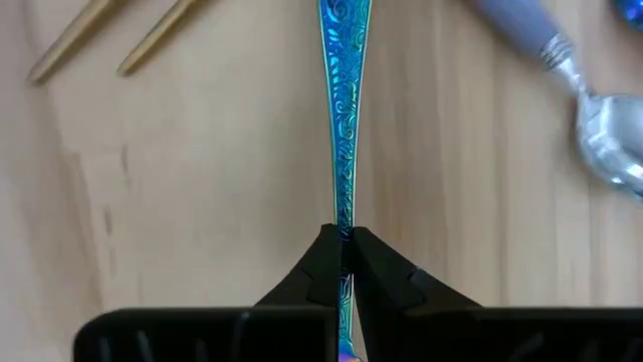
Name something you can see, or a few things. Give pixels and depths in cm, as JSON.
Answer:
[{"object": "silver spoon", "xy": [603, 141], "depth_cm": 12.3}, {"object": "iridescent spoon", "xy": [342, 111], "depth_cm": 9.4}]

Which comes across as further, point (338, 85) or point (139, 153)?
point (139, 153)

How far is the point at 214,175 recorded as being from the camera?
4.96 inches

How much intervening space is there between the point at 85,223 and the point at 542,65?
0.616 ft

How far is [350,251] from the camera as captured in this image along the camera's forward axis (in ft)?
0.331

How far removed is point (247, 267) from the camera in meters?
0.131

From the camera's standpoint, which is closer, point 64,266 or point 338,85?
point 338,85

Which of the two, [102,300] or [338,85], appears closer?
[338,85]

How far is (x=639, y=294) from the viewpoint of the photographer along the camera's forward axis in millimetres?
139

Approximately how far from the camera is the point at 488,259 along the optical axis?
0.441 ft

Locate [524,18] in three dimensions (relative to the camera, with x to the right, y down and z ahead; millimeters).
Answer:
(73, -59, 116)

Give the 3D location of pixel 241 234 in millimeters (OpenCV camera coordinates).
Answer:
(-31, 21, 129)

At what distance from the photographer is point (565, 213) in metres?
0.133

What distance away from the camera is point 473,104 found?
0.413 feet

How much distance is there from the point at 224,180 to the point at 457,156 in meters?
0.092

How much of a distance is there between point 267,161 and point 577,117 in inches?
4.86

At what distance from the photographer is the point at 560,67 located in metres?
0.125

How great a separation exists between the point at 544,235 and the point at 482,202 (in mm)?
31
